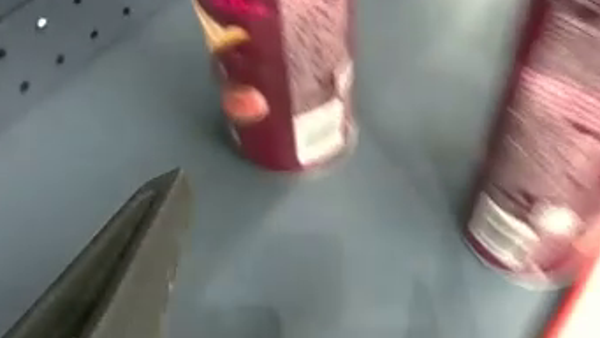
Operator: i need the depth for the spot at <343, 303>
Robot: 27.2 centimetres
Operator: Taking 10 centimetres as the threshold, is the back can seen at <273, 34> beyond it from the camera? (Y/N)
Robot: Y
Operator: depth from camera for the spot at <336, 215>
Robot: 30.3 centimetres
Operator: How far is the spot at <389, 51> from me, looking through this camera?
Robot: 36.3 centimetres
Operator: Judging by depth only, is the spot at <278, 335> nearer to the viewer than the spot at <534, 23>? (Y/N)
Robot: N
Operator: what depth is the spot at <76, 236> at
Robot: 31.5 centimetres
